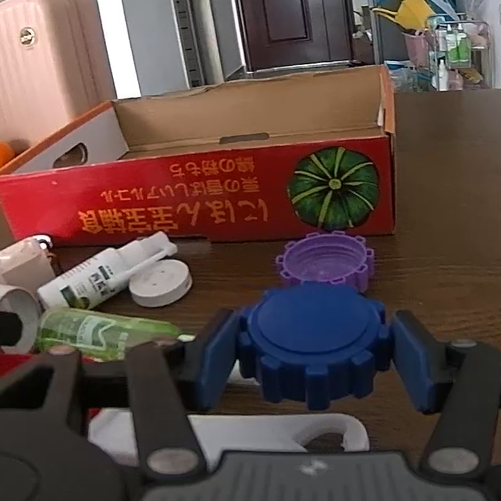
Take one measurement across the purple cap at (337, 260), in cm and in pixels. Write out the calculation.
True size: about 5.4 cm
Opposite edges: (281, 254), (374, 264)
Size in pixels = sqrt((374 - 281)^2 + (264 - 254)^2) = 94 px
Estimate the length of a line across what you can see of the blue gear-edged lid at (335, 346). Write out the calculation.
True size: about 4.1 cm
Opposite edges: (237, 346), (390, 346)
Size in pixels = 390 - 237 = 153 px
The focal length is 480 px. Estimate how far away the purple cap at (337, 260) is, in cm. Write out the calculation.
Depth = focal length * true size / size in pixels = 480 * 5.4 / 94 = 27.6 cm
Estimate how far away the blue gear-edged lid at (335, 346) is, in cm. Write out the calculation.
Depth = focal length * true size / size in pixels = 480 * 4.1 / 153 = 12.9 cm
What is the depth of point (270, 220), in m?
0.321
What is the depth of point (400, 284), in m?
0.271
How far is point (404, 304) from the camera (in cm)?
25.4
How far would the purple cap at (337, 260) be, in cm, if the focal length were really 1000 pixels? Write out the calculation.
Depth = focal length * true size / size in pixels = 1000 * 5.4 / 94 = 57.4 cm
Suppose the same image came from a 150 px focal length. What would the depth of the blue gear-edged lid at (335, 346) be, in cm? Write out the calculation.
Depth = focal length * true size / size in pixels = 150 * 4.1 / 153 = 4.0 cm
